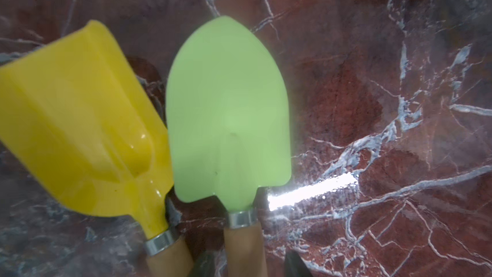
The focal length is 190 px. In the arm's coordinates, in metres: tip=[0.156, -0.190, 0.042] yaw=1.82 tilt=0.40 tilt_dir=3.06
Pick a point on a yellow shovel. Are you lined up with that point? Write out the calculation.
Yellow shovel: at (63, 104)
Where the gripper would land: (244, 244)
Gap right in the image ~ -0.089 m
Gap up in the image ~ 0.072 m
Image right, in the arm's axes = (cos(yaw), sin(yaw)) = (cos(1.82), sin(1.82)) = (-0.247, 0.969)
Image up, in the arm's axes = (-sin(yaw), cos(yaw)) = (-0.969, -0.247)
Move = gap right * image right + gap up * image up = -0.089 * (-0.247, 0.969) + 0.072 * (-0.969, -0.247) = (-0.048, -0.104) m
Goal = tip + move = (0.156, -0.190) + (-0.048, -0.104) = (0.108, -0.294) m
Distance to move = sqrt((-0.048)**2 + (-0.104)**2) = 0.115 m
Lined up (within 0.02 m)? 0.115 >= 0.02, so no
